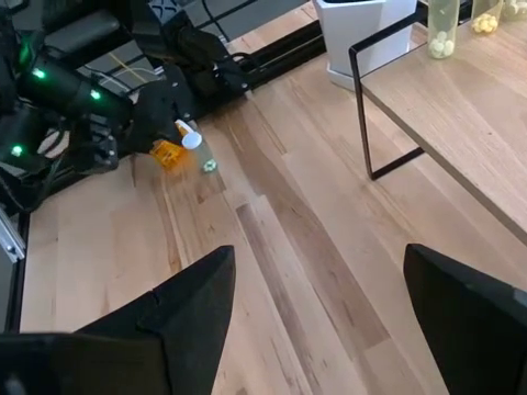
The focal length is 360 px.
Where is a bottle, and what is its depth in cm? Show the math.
Location: (446, 20)
Edges: (429, 29), (456, 29)
Apparent size = 456 - 429 = 27 px
Actual size ≈ 2.1 cm
Distance = focal length * actual size / apparent size = 360 * 2.1 / 27 = 28.0 cm
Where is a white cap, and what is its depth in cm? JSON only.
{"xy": [192, 138], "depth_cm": 47.8}
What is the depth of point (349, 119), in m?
0.506
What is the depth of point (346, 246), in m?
0.395
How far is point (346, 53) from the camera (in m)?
0.485
